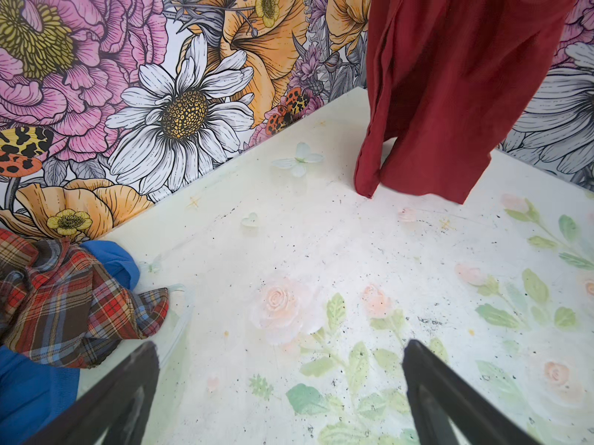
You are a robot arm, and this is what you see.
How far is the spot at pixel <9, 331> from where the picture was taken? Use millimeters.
That's 316 millimeters.
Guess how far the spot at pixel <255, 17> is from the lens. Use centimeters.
Somewhere near 46 centimeters.
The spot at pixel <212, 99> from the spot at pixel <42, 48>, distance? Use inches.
Around 10 inches, point to point.
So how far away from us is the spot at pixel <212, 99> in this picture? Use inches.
The spot at pixel <212, 99> sits about 20 inches away.
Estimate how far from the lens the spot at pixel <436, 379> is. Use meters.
The camera is 0.08 meters from the spot at pixel <436, 379>.
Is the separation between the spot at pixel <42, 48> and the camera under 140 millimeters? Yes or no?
No.
